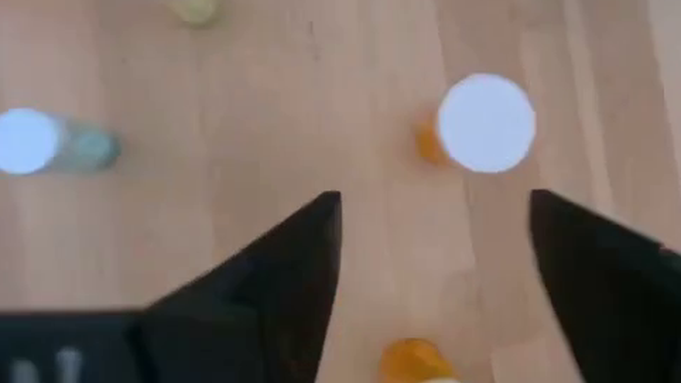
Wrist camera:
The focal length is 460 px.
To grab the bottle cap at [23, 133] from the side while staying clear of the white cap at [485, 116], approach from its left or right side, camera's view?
Left.
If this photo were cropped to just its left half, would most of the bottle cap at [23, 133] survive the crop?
Yes.
